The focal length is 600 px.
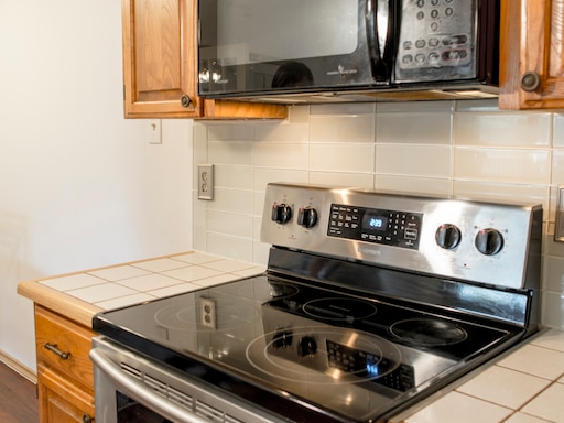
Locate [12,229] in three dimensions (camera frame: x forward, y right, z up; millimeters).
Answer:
(3051, -1368, -92)

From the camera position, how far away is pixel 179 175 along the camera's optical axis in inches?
80.3

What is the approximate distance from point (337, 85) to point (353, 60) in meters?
0.06

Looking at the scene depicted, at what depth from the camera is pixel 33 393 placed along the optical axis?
9.43 ft

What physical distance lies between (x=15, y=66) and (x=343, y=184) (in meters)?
2.08

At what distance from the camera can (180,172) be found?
203 centimetres

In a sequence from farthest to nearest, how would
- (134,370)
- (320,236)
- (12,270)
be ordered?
(12,270) > (320,236) > (134,370)

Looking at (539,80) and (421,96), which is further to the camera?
(421,96)

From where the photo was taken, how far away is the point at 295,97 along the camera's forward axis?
4.39 feet

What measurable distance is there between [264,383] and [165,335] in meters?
0.31

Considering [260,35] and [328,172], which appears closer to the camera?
[260,35]

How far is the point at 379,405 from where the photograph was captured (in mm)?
830

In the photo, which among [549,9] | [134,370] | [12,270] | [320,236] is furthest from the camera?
[12,270]

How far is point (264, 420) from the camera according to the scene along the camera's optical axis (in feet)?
2.94

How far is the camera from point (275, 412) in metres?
0.88

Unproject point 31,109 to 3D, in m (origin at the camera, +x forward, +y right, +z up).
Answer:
(2.82, -1.18, 0.48)

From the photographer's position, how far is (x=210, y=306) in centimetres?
134

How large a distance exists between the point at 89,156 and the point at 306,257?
4.35 ft

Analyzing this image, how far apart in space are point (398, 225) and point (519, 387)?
474mm

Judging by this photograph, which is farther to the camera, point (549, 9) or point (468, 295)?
point (468, 295)

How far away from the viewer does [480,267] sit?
1181mm

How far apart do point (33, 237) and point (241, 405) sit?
2.28 metres

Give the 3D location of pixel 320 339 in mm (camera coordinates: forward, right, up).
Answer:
(1125, 71, -241)
